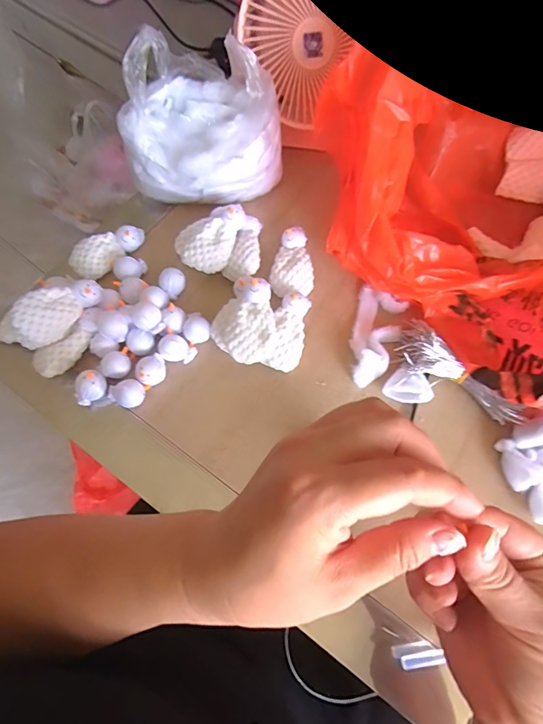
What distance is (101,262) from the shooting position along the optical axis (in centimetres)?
41.0

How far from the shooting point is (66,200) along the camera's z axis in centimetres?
127.1

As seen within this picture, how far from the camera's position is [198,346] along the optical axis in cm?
38.3

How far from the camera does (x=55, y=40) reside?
125.2 centimetres

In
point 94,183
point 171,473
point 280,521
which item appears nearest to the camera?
point 280,521

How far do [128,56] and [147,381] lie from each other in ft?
0.879

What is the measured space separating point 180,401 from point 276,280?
0.494 feet

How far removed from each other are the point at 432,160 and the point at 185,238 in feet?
0.846

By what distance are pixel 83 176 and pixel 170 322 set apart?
1050mm

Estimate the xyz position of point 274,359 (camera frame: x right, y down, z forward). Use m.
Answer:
(0.003, -0.003, 0.368)

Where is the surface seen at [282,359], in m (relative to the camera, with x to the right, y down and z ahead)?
(0.010, -0.002, 0.370)

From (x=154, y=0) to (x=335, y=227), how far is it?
109.7 cm

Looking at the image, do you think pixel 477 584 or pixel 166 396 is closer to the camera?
pixel 477 584

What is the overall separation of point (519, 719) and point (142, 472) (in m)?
0.288

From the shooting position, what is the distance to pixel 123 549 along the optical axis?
20.5 centimetres

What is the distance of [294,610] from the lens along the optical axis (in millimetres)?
157

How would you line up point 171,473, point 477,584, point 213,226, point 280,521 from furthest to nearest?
point 213,226 > point 171,473 > point 477,584 > point 280,521

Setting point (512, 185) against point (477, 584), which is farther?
point (512, 185)

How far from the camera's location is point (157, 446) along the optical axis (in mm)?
360

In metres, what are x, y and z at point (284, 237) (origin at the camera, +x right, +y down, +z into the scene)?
(0.013, -0.128, 0.416)

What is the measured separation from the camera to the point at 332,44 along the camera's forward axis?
38.8 centimetres

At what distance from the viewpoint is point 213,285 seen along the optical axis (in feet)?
1.359
